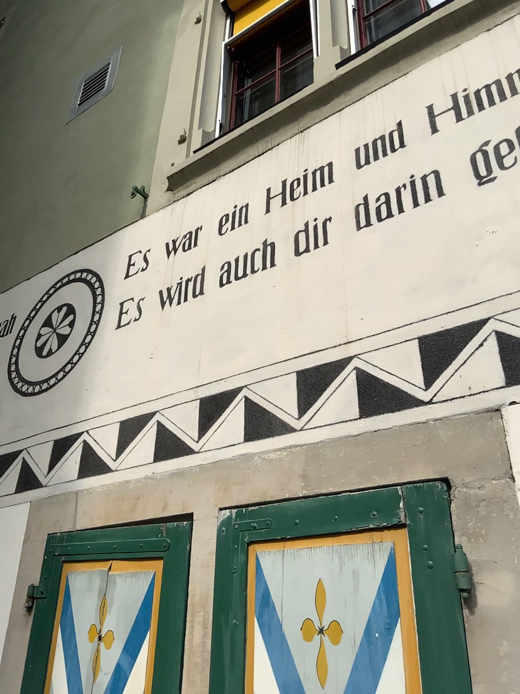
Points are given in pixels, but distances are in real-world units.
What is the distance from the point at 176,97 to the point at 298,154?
112 cm

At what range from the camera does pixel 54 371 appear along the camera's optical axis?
8.78 feet

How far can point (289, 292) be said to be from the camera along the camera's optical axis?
1.99m

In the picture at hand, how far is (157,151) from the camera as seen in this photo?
2.94 m

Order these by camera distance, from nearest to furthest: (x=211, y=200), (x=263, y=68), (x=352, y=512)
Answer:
1. (x=352, y=512)
2. (x=211, y=200)
3. (x=263, y=68)

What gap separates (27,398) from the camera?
270cm

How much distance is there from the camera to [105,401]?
2334 millimetres

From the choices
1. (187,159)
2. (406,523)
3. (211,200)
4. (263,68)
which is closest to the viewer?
(406,523)

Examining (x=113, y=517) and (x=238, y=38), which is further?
(x=238, y=38)

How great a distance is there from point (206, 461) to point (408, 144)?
1.26 meters

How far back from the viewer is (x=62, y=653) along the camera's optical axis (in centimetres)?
191

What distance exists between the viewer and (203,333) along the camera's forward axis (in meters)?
2.17

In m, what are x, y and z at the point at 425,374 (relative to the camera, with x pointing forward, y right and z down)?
(1.58, 0.45, 0.09)

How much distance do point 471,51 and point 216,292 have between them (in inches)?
47.8

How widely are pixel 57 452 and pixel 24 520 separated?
0.29m

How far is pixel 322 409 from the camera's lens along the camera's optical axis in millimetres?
1725

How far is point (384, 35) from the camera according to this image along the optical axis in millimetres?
2510

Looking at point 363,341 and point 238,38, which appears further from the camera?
point 238,38

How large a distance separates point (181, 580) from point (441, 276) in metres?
1.19

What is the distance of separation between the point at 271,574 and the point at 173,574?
0.36 meters

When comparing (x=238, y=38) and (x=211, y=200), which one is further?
(x=238, y=38)

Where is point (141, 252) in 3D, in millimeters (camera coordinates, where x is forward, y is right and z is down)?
(2654, -542, -402)

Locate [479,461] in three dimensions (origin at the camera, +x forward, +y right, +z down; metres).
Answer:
(1.40, 0.53, 0.29)
